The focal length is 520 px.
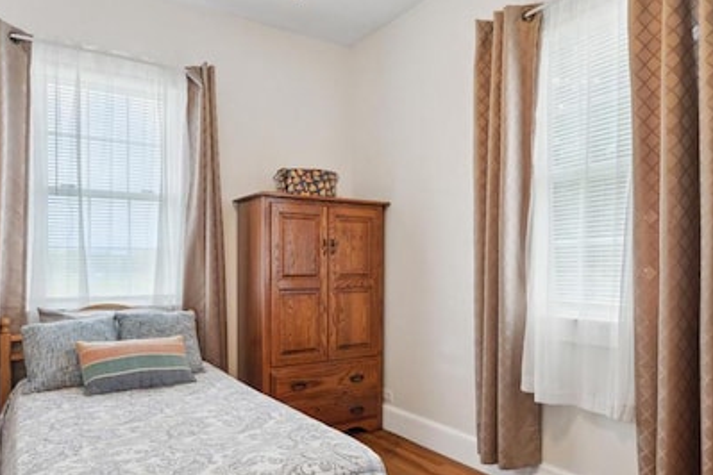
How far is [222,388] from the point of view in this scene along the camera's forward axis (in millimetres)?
2372

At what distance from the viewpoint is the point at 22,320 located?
269cm

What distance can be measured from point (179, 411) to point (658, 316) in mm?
1860

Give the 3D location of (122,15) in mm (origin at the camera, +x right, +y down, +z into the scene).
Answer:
(-1381, -1291, 3198)

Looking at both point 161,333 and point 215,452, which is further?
point 161,333

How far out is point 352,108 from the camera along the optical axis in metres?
4.04

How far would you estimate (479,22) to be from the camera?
280cm

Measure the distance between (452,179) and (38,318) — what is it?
2450 millimetres

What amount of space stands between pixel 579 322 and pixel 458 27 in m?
1.84

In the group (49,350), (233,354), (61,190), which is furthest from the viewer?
(233,354)

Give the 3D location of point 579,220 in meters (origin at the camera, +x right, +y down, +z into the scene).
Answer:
(0.99, -0.07, 2.36)

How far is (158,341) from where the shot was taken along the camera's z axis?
255 cm

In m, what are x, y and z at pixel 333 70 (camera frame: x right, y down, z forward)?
(-0.18, -1.22, 4.03)

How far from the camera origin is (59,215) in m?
2.89

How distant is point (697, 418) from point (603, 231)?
32.2 inches

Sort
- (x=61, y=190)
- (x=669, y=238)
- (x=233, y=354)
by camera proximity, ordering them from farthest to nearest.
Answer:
(x=233, y=354) → (x=61, y=190) → (x=669, y=238)

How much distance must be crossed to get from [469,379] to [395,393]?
70 cm

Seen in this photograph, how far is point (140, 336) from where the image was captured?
2698 mm

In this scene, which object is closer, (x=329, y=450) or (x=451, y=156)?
(x=329, y=450)

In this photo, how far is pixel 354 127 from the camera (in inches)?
158

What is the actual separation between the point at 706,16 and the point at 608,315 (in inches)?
44.8

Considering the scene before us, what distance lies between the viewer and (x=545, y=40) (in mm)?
2552

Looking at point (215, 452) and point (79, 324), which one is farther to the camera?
point (79, 324)
